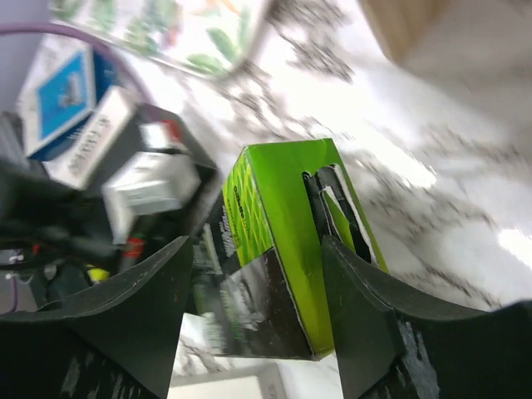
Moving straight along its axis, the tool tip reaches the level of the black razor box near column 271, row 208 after 1.4 cm.
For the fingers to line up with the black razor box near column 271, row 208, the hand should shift 0.8 cm right.
